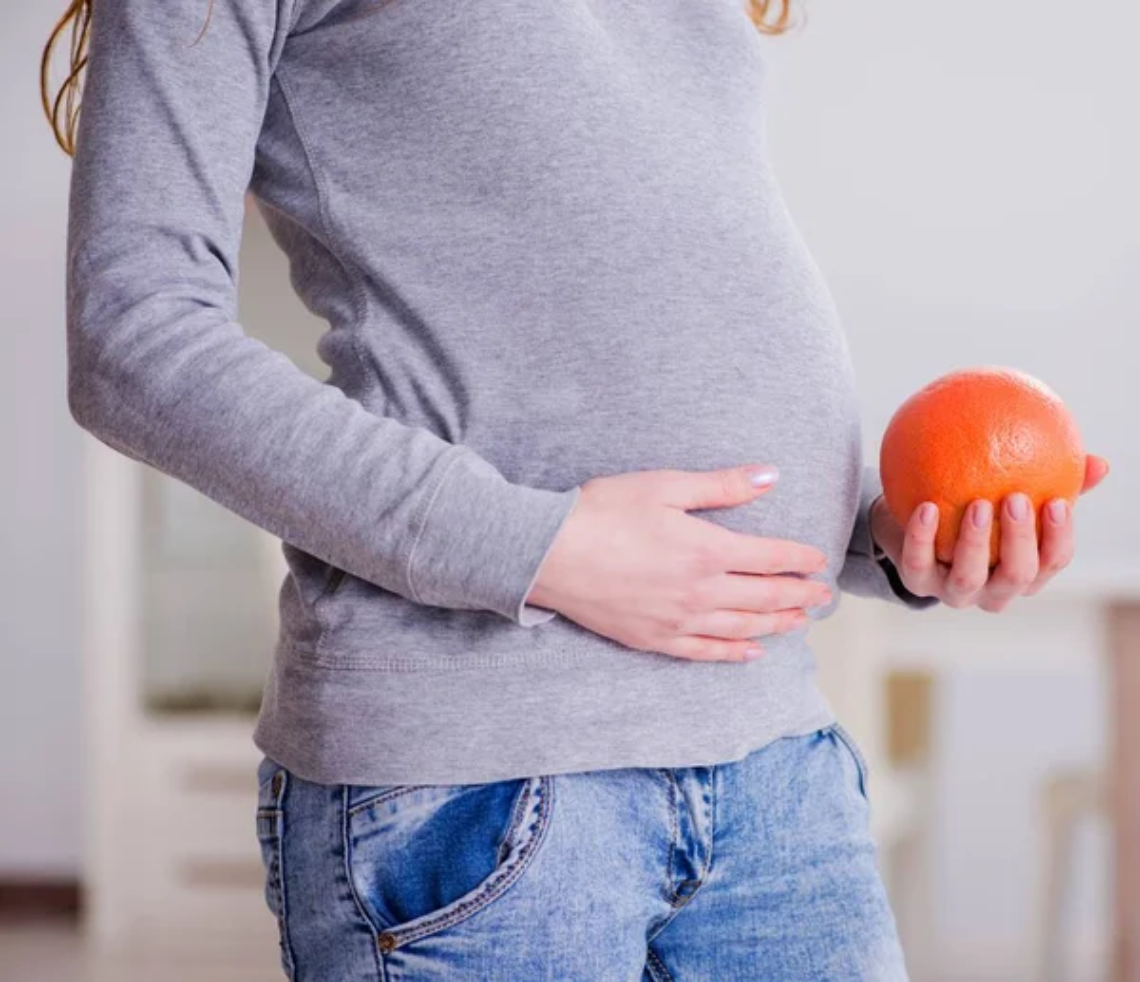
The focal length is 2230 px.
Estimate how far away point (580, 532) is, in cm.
127.2
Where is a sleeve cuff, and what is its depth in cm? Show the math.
Position in the image: (485, 542)
Edge pixels: (449, 606), (517, 485)
Size in the image = √((517 - 449)² + (606 - 485)²) = 139 px
Physical size ≈ 7.9 cm
Depth = focal length · physical size / size in the image = 2230 · 7.9 / 139 = 126.7 cm
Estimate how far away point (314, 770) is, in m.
1.322
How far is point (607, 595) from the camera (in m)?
1.284
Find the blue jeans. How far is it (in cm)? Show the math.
Position in the image: (588, 874)
Edge pixels: (268, 880), (873, 868)
Size in the image = √((873 - 268)² + (880 - 868)²) = 605 px
Physical size ≈ 35.6 cm
Depth = focal length · physical size / size in the image = 2230 · 35.6 / 605 = 131.2 cm
